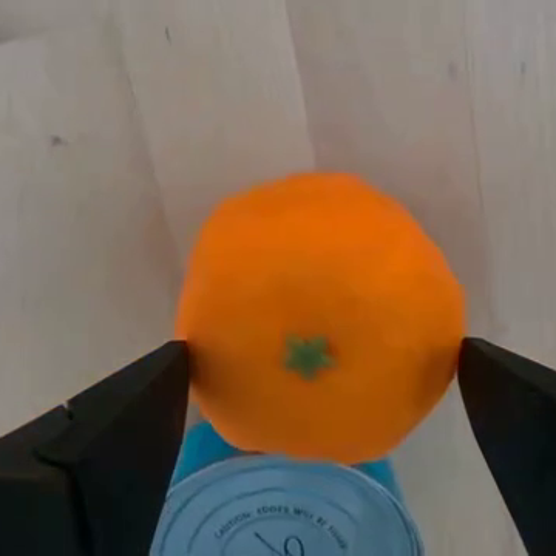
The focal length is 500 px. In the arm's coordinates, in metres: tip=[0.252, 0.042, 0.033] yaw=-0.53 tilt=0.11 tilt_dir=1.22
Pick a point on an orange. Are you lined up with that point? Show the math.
Orange: at (317, 318)
Spot straight below the gripper: (332, 358)
Offset right in the picture: about -0.003 m
Offset up in the picture: about 0.012 m
Picture right, in the arm's axes = (cos(yaw), sin(yaw)) = (cos(-0.53), sin(-0.53)) = (0.863, -0.506)
Picture up, in the arm's axes = (-sin(yaw), cos(yaw)) = (0.506, 0.863)
Move = offset right * picture right + offset up * picture up = -0.003 * (0.863, -0.506) + 0.012 * (0.506, 0.863) = (0.003, 0.012) m
New position = tip + move = (0.252, 0.042) + (0.003, 0.012) = (0.255, 0.054) m
Length of the move = sqrt(0.003^2 + 0.012^2) = 0.012 m
Lined up (within 0.02 m)? 0.012 < 0.02, so yes
